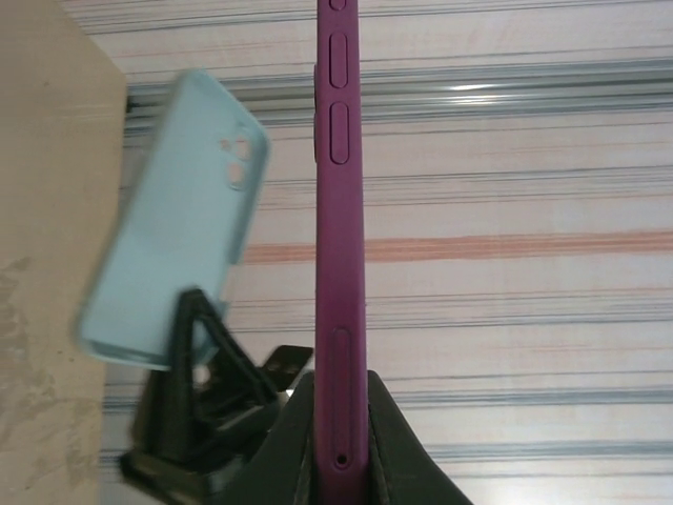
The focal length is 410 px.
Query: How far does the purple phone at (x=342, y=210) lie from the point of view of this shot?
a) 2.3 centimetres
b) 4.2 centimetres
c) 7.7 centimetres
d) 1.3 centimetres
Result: c
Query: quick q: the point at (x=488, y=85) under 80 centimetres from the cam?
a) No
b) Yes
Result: b
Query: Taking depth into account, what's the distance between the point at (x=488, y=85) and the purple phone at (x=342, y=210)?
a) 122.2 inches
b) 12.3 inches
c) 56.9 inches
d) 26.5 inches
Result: d
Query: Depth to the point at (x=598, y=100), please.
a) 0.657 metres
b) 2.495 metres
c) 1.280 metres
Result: a
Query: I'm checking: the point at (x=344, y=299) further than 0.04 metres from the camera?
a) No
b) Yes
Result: b
